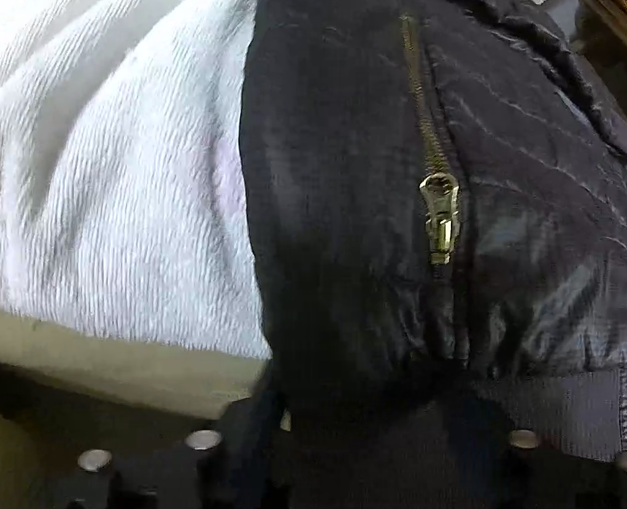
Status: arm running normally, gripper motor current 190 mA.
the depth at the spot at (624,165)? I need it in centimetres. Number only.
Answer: 31.7
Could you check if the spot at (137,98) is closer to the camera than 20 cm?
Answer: yes
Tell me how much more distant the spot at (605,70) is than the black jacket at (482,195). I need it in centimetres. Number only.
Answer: 80.3
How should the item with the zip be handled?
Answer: Grip a fold of the material gently and keep the fingers from snagging on the zip.
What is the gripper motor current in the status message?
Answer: The gripper motor current is 190 mA.
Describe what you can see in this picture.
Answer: A dark, shiny garment with a brass-coloured zip lies beside a white ribbed cloth, with dark gripper parts along the bottom edge.
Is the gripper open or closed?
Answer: It looks open.
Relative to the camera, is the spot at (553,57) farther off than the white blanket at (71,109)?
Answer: yes
